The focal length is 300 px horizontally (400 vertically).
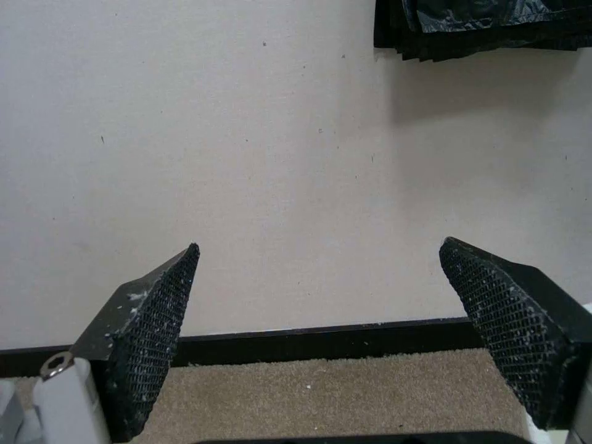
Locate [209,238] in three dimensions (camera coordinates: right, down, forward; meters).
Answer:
(-0.157, 0.018, 0.554)

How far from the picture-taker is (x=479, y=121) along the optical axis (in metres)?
0.432

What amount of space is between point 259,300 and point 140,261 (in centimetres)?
23.6

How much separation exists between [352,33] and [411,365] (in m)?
0.501

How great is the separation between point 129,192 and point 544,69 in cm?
64.6

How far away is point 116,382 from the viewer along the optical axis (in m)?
0.077

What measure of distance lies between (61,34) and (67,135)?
119 mm

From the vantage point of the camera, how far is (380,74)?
41.7 centimetres

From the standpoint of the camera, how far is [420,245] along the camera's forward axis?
531 mm

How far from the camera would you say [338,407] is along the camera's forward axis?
58.1 cm

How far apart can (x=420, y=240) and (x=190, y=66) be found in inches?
16.86

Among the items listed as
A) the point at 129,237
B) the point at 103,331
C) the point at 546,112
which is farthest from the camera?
the point at 129,237

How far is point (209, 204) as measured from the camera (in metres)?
0.523

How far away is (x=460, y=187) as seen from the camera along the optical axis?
1.568 ft

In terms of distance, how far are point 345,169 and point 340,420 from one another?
35.0 cm

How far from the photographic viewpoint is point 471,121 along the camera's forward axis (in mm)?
432

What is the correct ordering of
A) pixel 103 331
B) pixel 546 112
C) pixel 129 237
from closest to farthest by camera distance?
1. pixel 103 331
2. pixel 546 112
3. pixel 129 237

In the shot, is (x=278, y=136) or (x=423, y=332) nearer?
(x=278, y=136)

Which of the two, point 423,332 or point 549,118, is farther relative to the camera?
point 423,332

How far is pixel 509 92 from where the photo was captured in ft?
1.352

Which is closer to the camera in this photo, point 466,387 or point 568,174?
point 568,174

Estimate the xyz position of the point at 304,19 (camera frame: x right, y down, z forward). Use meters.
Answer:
(0.013, -0.206, 0.397)

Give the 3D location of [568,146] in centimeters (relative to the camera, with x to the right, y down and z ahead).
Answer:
(40.4, -8.8, 43.6)
